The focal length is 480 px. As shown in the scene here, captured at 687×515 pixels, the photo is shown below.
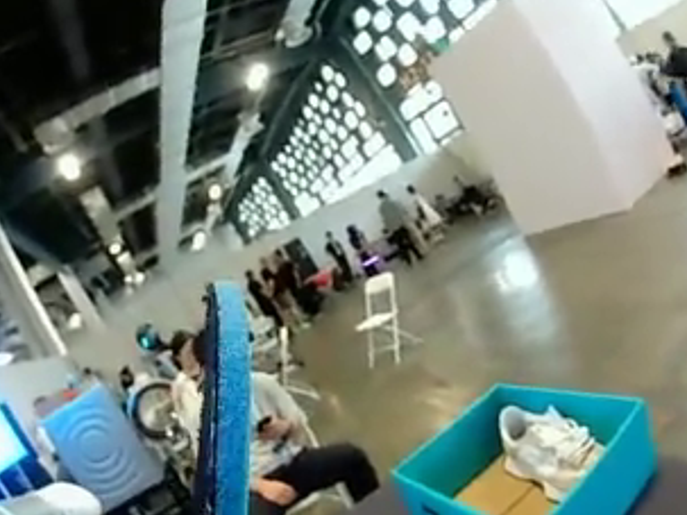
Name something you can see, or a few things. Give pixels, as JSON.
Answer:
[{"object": "insole", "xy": [223, 409]}]

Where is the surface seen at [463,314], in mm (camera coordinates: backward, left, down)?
(-4715, -1225, 527)

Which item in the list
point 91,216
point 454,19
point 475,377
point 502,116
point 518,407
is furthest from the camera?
point 91,216

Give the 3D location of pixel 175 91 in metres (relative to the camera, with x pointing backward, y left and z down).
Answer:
(-6.239, 2.228, -2.441)

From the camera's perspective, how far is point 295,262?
7.52m

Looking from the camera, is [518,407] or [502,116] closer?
[518,407]

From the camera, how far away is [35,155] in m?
5.65

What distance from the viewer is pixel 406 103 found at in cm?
755.7

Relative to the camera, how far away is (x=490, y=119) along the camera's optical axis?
586.9 cm

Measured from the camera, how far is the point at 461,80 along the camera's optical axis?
19.494ft

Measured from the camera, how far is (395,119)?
25.272ft

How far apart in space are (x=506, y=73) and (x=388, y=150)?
9.602 feet

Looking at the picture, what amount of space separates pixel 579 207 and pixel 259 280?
4.71 m

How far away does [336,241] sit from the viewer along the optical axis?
7.78 meters

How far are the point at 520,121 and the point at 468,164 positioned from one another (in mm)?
1935

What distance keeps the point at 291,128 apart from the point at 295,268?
2.65 metres

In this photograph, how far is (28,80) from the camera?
181.42 inches

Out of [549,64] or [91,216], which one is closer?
[549,64]
